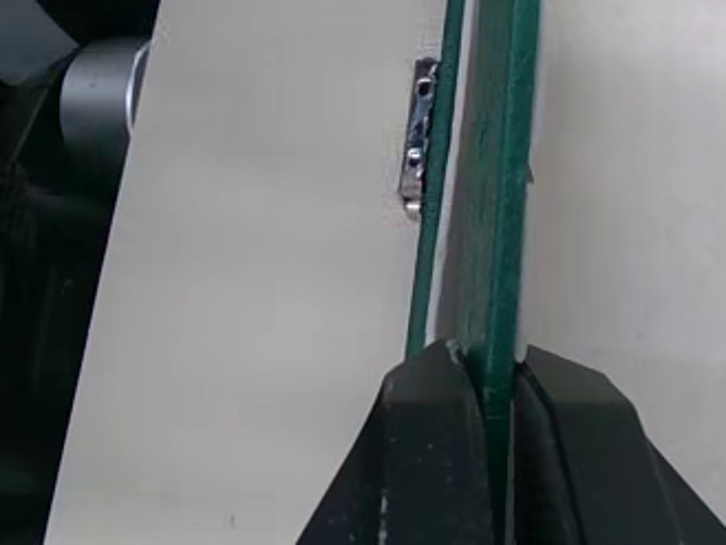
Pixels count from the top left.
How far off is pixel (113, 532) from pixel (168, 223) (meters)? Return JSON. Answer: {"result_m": 0.088}
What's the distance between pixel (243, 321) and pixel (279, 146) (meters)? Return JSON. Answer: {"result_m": 0.054}
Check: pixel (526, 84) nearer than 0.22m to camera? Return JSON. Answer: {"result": true}
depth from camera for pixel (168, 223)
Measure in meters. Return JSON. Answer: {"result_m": 0.259}
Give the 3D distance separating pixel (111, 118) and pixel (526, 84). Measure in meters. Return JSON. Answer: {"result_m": 0.347}
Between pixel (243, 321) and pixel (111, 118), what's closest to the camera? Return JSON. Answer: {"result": "pixel (243, 321)"}
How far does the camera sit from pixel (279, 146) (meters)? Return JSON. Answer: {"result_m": 0.260}
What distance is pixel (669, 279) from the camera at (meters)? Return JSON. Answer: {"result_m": 0.146}
